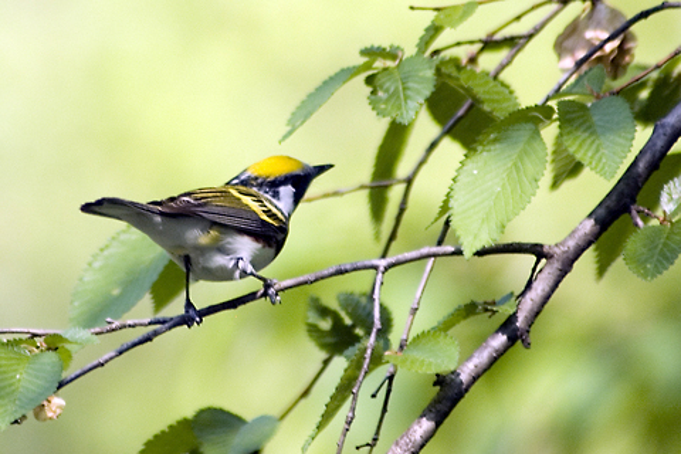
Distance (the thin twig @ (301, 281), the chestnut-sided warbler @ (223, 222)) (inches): 4.3
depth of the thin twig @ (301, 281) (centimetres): 42.1
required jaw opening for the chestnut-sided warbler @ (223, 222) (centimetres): 4.9
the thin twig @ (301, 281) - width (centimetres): 0.4
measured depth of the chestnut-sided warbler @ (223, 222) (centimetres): 51.8
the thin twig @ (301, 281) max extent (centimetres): 20.6
